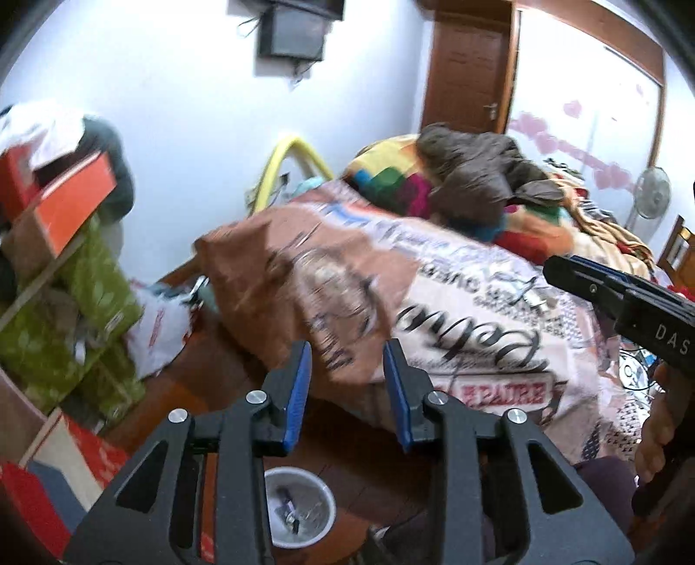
How far does the white plastic bag @ (161, 330) lie from the point of view of this shot? Use cm. Answer in JSON.

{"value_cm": 71.6}

Depth of the brown jacket @ (482, 170) from the viewer? Use cm. Answer in JSON.

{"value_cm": 58.0}

Estimate the camera's range to the bed @ (435, 305). Use cm. Answer in JSON.

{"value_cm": 42.8}

What distance is the surface at (314, 264) from the camera at? Use cm. Answer in JSON.

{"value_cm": 43.9}

How far does the camera sit from the surface at (282, 295)? Use cm. Answer in JSON.

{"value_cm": 42.8}

Depth reading at the surface at (305, 187)? Use cm. Answer in JSON.

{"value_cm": 92.9}

Quick one: depth of the surface at (180, 387)? Use cm. Answer in JSON.

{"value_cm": 70.4}

